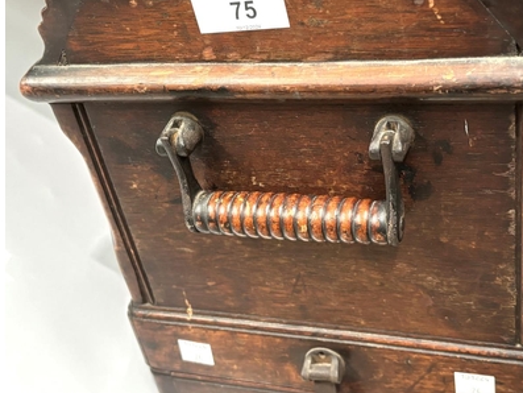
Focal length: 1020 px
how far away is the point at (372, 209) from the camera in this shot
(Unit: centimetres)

About 45.6 cm.

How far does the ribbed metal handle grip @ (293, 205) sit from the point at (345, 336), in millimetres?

Around 98 mm.

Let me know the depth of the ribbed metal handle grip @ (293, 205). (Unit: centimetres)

The depth is 46.5 cm.

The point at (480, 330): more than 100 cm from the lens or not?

No

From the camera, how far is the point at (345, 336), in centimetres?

Somewhere near 52.8 cm.

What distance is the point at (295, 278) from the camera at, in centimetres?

51.9 cm or so.

